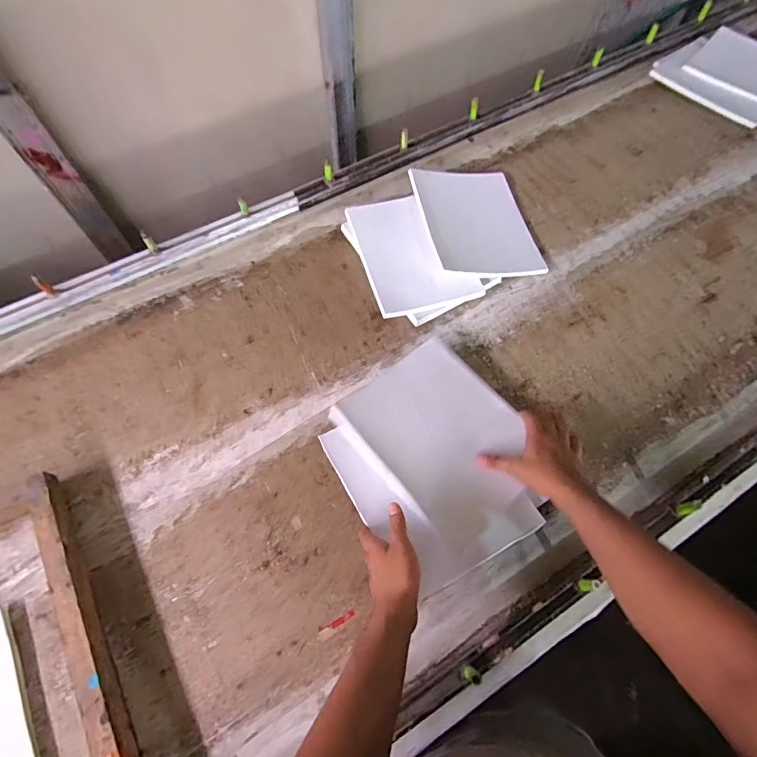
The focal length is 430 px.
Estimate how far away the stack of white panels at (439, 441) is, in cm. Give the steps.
Edges: (383, 370), (508, 508)
Actual span ≈ 28.1 cm
Apparent span = √((508 − 383)² + (508 − 370)²) = 186 px
Depth = focal length × actual span ÷ apparent span = 430 × 28.1 ÷ 186 = 65.0 cm
